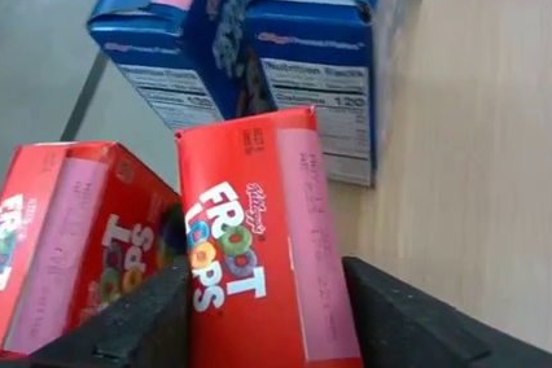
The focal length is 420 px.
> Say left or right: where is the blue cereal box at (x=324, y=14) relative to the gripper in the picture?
Right
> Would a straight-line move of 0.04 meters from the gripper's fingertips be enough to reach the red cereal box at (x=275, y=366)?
Yes
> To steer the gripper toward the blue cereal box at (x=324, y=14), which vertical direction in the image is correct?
Up
